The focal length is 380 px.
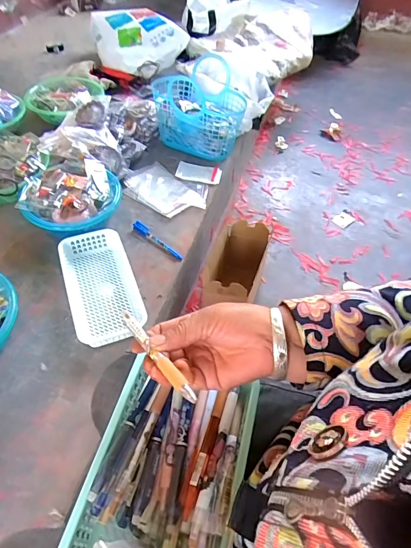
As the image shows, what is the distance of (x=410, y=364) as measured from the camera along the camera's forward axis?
0.720ft

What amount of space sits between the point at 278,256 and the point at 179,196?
36.1 centimetres

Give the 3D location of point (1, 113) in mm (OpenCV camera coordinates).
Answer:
(-599, -472, 1088)

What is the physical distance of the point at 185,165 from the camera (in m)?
1.089

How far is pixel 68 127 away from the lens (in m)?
0.986

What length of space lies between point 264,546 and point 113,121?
1.071 meters

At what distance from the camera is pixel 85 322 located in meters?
0.736

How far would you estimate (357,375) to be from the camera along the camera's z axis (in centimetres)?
25.1

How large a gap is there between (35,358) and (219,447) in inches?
19.20

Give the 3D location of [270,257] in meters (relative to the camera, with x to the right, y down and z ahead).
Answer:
(0.193, -0.051, 1.141)

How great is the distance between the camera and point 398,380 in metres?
0.222

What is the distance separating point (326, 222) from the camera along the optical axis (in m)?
1.232

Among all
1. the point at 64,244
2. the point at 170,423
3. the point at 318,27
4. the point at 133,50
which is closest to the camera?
the point at 170,423

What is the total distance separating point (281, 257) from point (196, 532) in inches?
35.82

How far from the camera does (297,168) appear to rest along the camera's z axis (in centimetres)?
145.4

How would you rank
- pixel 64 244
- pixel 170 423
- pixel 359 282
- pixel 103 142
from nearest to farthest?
pixel 170 423 < pixel 64 244 < pixel 103 142 < pixel 359 282

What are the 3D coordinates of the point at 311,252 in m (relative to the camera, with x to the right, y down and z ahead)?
(0.324, -0.065, 1.165)

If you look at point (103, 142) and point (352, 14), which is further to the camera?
point (352, 14)

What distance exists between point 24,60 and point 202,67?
2.782 ft

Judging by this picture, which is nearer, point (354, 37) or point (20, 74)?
point (20, 74)

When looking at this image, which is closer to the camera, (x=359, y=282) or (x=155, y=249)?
(x=155, y=249)

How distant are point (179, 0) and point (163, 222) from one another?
1894 millimetres

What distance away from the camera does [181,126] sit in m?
1.068
